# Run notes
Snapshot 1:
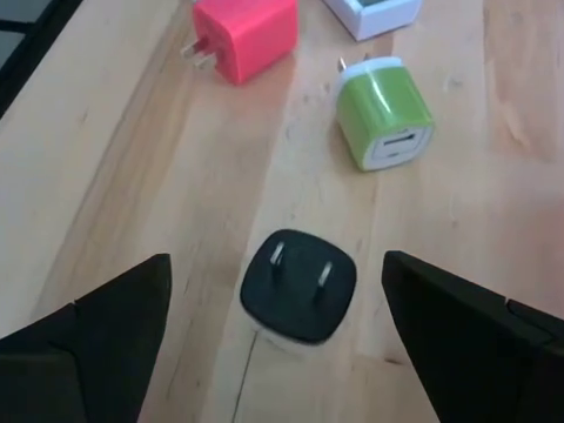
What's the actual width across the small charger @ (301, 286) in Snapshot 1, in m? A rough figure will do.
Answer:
Roughly 0.03 m.
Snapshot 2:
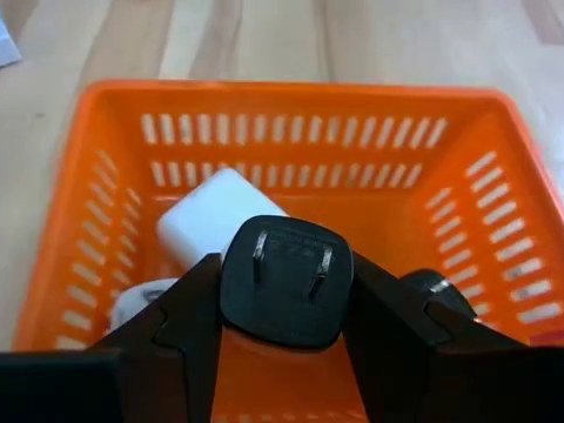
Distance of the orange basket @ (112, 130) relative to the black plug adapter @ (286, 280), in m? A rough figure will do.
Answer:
Roughly 0.09 m.
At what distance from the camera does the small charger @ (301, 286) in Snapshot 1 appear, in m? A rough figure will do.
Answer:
Roughly 0.10 m.
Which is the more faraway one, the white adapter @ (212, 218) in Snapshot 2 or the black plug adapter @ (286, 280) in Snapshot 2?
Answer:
The white adapter.
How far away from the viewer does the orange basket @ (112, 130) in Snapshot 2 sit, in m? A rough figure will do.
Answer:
Roughly 0.14 m.
